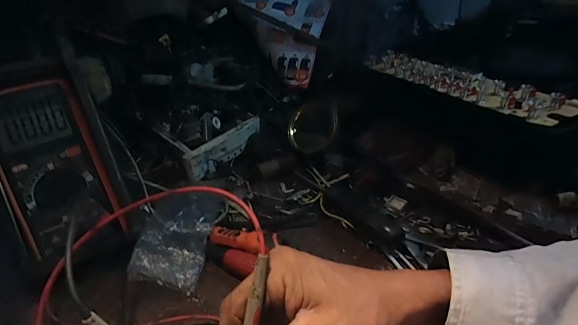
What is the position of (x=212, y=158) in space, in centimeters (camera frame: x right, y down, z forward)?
(-10.2, -0.6, 47.5)

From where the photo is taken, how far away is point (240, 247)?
0.365 metres

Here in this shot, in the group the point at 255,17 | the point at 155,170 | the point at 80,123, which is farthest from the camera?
the point at 255,17

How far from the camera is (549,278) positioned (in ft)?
0.804

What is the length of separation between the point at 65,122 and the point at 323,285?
310 mm

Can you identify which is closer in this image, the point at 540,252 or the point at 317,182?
the point at 540,252

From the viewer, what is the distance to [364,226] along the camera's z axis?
14.39 inches

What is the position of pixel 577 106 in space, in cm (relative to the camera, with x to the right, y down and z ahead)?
(27.7, -5.4, 34.4)

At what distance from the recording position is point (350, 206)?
0.400m

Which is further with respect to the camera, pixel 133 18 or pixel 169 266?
pixel 133 18

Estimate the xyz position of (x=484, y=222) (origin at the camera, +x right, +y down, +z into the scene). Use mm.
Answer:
(206, 64, 377)

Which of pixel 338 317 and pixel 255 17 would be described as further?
pixel 255 17

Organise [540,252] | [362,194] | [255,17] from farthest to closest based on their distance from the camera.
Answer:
[255,17] → [362,194] → [540,252]

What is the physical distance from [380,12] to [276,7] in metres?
0.214

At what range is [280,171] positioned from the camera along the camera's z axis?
1.529ft

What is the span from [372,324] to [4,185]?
352mm

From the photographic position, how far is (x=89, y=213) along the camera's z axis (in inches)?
14.24

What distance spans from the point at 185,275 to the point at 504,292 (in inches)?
10.06

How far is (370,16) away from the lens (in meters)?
0.667

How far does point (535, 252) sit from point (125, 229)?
0.363 metres

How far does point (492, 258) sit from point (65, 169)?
392 mm

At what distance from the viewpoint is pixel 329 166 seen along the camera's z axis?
0.458 meters

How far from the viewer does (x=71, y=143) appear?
1.200ft
